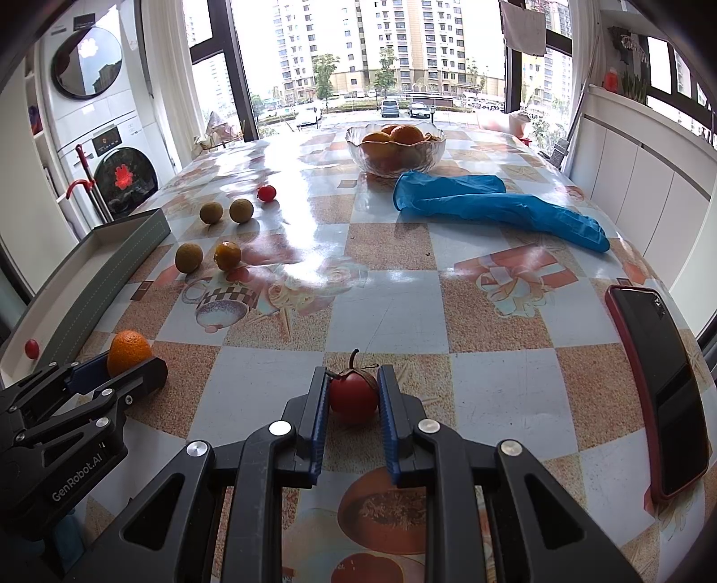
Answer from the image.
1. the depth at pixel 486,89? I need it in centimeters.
186.8 centimeters
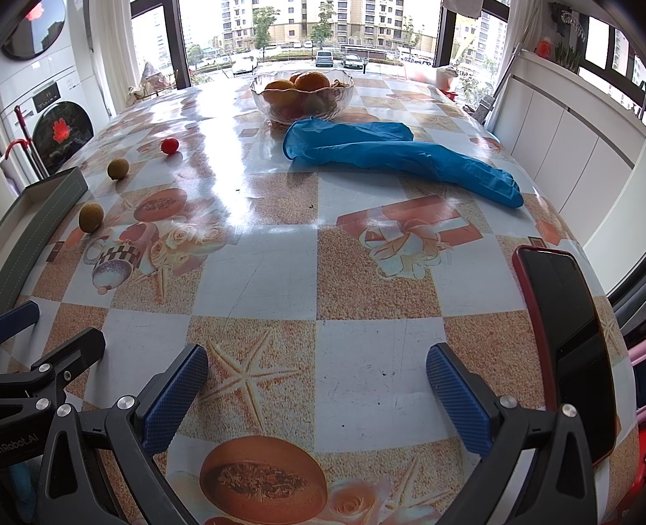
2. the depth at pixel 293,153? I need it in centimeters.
20.0 centimeters
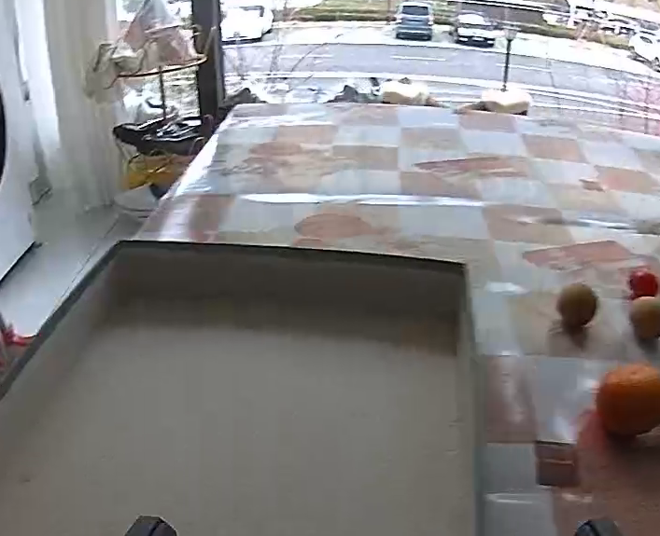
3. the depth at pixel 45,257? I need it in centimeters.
159.2 centimeters
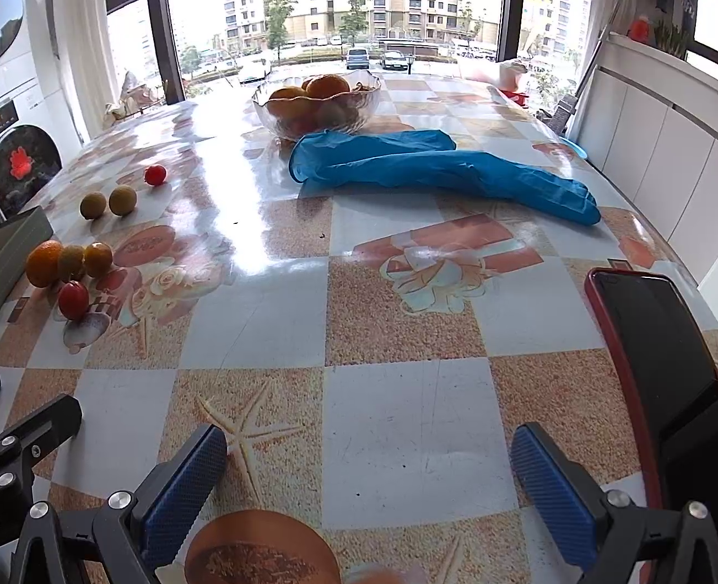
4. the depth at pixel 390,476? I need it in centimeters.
10.0 centimeters
